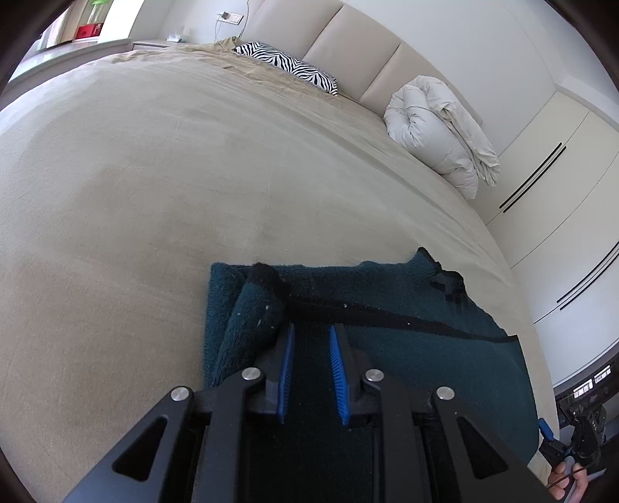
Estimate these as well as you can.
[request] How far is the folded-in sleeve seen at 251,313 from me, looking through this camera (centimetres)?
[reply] ~10 centimetres
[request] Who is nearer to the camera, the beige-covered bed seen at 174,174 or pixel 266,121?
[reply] the beige-covered bed seen at 174,174
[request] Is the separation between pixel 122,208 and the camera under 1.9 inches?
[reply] nope
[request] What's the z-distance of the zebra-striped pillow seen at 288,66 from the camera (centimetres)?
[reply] ~92 centimetres
